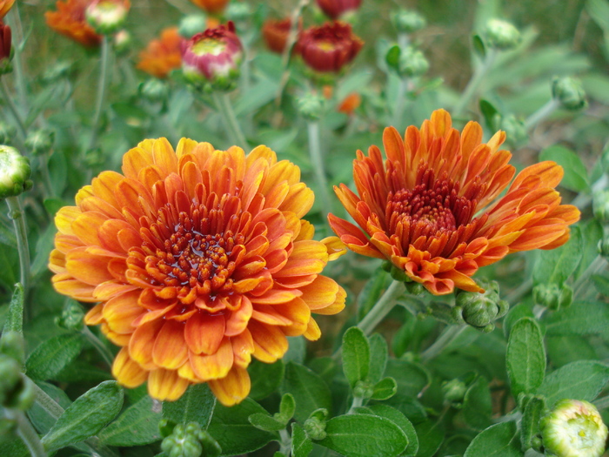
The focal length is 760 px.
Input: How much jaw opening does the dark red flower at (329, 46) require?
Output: 1.9 centimetres
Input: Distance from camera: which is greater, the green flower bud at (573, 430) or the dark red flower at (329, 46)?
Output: The dark red flower
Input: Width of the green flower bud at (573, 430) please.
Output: 1.3 centimetres
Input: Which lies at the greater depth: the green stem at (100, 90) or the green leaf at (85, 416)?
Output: The green stem
